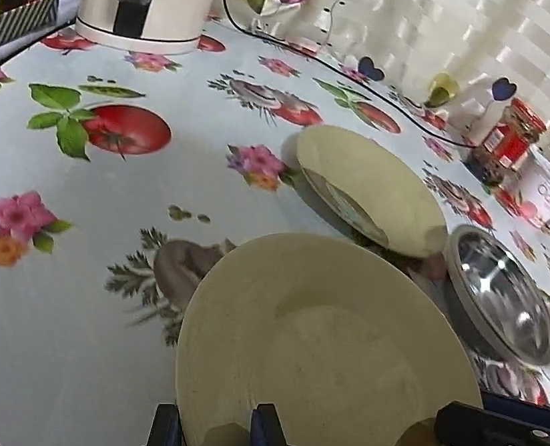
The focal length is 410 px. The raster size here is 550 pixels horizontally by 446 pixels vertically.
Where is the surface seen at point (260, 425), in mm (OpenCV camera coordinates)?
(-3, 52, 97)

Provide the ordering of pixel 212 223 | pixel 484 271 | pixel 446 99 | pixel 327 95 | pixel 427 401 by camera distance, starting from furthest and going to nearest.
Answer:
pixel 446 99 > pixel 327 95 > pixel 484 271 > pixel 212 223 > pixel 427 401

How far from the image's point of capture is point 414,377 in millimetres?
169

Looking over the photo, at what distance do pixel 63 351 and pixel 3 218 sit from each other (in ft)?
0.288

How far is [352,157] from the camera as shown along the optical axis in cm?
36.2

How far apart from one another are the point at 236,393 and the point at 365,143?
0.305 m

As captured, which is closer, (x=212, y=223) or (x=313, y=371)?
(x=313, y=371)

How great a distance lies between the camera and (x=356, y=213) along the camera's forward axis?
30.3 cm

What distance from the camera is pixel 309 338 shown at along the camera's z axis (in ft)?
0.518

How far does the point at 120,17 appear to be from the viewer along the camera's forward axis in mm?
356

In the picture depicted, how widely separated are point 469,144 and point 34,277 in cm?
69.1

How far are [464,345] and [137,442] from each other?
239 millimetres

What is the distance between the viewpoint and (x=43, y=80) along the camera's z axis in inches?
11.47

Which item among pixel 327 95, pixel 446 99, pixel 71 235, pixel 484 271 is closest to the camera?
pixel 71 235

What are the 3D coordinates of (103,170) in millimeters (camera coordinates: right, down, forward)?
(-105, -36, 241)

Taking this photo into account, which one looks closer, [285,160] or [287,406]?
[287,406]

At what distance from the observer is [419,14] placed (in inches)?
20.57

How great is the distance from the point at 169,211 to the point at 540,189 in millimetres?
555

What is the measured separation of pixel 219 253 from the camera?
230mm

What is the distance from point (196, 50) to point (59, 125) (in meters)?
0.237

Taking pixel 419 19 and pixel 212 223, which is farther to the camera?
pixel 419 19

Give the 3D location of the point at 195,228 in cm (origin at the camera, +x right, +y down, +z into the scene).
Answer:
(-4.6, 0.3, 23.7)

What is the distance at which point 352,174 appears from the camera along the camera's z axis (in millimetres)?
348
